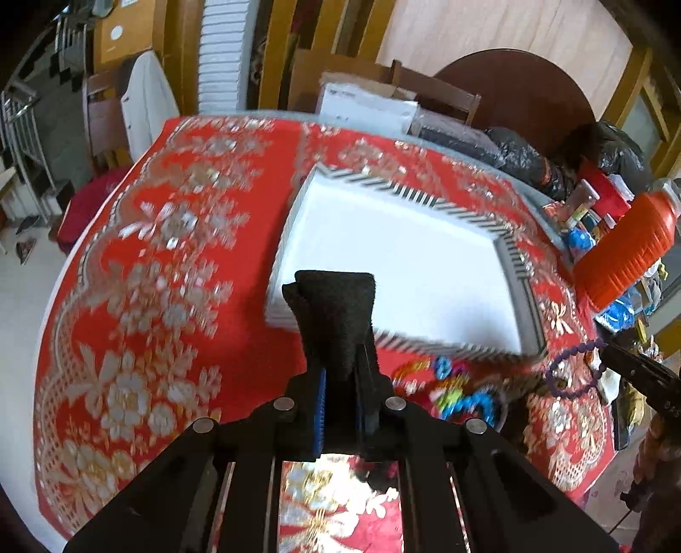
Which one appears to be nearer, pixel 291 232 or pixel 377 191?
pixel 291 232

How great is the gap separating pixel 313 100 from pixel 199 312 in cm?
93.3

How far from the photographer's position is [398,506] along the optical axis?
0.16 m

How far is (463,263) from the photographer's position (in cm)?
33.5

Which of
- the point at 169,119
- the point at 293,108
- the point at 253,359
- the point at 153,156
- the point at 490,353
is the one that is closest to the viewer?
the point at 253,359

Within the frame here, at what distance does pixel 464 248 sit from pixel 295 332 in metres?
0.28

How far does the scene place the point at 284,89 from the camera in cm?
81.5

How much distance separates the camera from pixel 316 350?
0.11m

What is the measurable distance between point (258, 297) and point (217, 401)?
10.6 centimetres

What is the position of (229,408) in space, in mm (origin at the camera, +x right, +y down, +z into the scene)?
(-90, 98, 181)

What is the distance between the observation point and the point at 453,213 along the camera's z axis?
35.2cm

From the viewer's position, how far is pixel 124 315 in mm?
192

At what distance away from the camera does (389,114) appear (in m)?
0.59

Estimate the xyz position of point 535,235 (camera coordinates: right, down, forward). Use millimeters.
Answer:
(444, -117, 470)

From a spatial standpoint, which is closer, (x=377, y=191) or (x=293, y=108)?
(x=377, y=191)

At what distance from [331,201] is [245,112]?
36.8cm

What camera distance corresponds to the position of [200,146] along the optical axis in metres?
0.37

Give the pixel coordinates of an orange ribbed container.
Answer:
(630,247)
